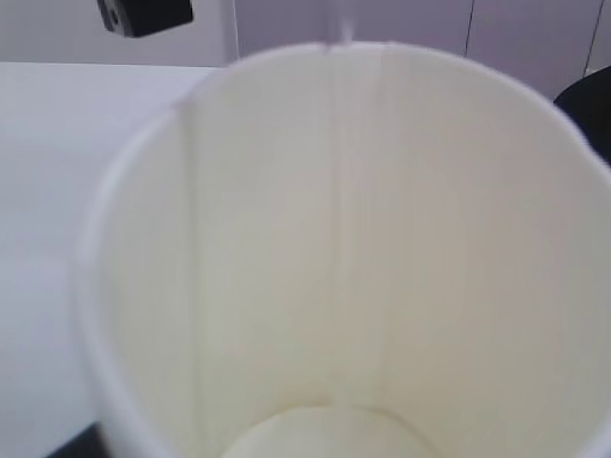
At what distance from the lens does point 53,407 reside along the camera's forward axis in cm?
21.7

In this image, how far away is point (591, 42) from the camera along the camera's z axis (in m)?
1.435

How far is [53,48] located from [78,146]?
12.44 inches

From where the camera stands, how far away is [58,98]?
0.457 metres

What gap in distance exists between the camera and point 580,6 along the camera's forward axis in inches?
54.50

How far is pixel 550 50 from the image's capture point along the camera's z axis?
1.453 m

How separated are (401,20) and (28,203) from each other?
125.8 cm

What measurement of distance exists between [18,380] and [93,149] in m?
0.193

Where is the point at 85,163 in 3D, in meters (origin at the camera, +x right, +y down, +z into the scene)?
(-0.135, -0.040, 0.369)

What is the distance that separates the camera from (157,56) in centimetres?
66.7

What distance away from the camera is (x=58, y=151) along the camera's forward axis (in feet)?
1.256

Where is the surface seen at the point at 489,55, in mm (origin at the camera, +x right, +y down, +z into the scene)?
(460, -435, 1474)

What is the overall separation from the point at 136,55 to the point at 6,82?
197 mm

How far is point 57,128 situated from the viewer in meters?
0.412

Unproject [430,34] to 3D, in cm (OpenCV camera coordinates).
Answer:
(30.6, -47.8, 144.5)

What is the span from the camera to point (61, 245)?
29.9 centimetres
